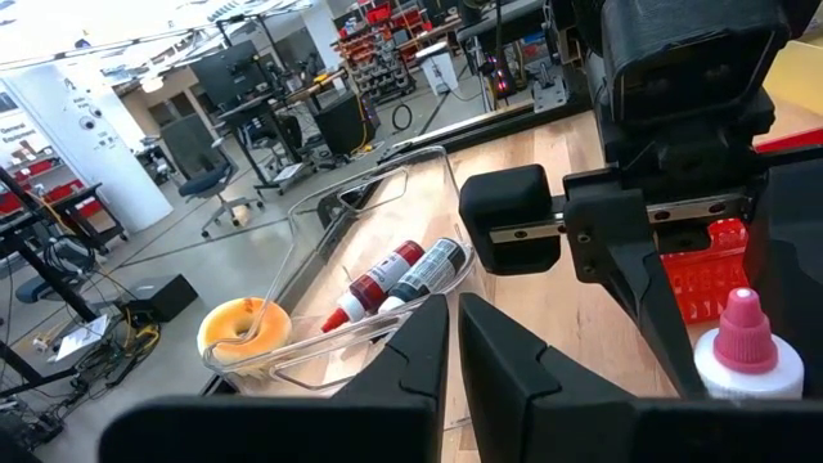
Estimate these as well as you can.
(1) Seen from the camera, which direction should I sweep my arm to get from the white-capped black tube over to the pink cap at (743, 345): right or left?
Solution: right
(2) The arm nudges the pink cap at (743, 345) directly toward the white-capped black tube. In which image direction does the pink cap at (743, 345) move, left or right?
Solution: left
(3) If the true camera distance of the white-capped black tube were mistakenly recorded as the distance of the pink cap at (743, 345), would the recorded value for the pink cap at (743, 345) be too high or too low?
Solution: too high
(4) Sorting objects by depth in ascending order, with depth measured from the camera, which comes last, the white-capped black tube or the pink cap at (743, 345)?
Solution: the white-capped black tube
